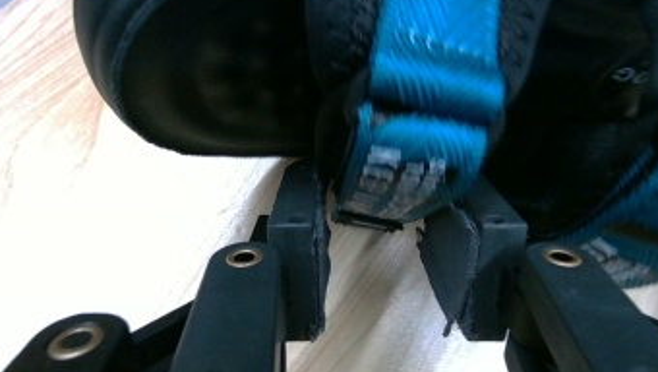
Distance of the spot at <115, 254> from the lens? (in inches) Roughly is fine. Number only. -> 5
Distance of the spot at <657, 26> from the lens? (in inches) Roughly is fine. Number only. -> 3
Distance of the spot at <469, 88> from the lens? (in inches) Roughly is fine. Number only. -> 3
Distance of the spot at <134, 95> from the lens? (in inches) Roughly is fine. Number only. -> 3
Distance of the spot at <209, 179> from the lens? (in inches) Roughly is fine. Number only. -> 5
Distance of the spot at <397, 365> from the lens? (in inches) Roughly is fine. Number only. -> 5
